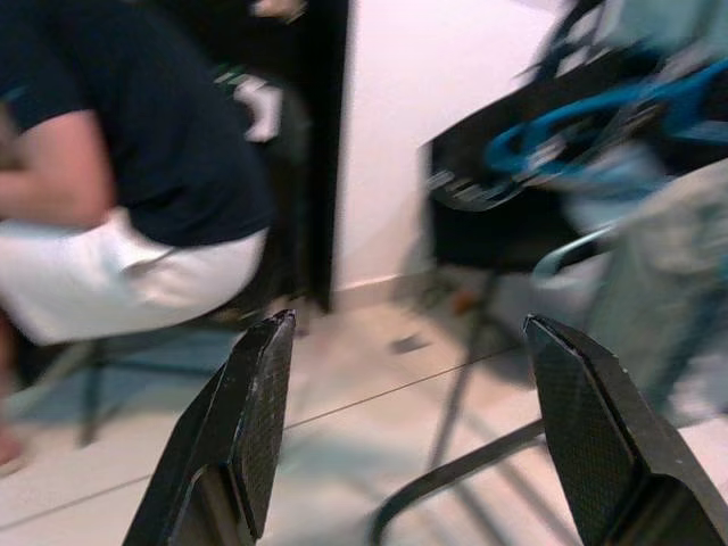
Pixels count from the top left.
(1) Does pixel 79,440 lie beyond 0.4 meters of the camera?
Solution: Yes.
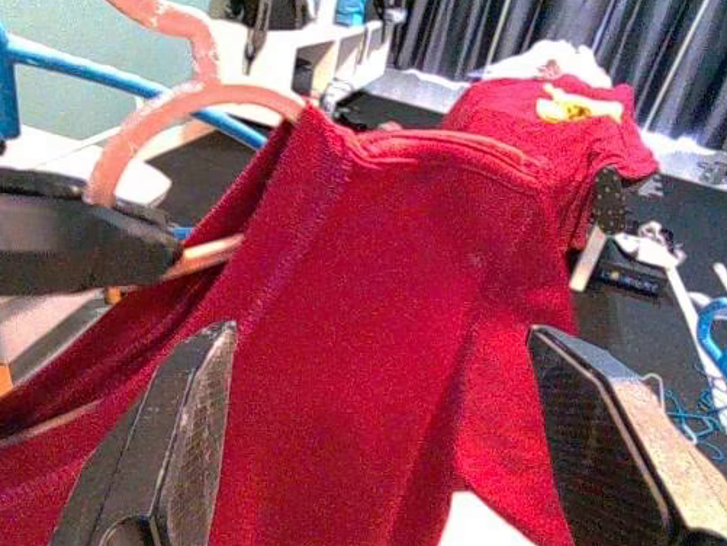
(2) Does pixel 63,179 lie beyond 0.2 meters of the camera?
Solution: No.
